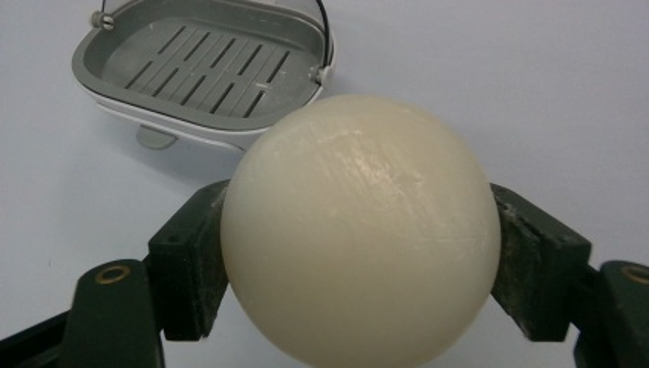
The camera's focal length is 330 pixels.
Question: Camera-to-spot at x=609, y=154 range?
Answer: 164 millimeters

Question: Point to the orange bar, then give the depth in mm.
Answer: not found

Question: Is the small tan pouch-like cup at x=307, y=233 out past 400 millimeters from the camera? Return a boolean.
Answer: small tan pouch-like cup not visible

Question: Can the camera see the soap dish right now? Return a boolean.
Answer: true

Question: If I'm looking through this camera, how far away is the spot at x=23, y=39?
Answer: 247 millimeters

